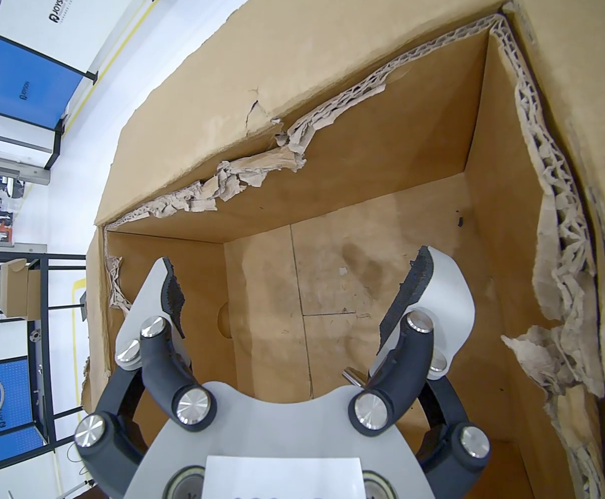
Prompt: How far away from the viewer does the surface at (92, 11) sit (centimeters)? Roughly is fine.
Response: 193 centimeters

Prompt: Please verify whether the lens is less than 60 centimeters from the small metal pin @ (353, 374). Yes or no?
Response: yes

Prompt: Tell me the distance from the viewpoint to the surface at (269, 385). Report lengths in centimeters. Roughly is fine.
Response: 30 centimeters

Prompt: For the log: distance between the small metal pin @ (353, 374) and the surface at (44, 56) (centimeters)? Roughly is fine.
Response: 409 centimeters

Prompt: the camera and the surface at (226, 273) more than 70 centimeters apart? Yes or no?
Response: no

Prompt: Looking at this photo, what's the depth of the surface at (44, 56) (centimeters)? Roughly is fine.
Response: 214 centimeters

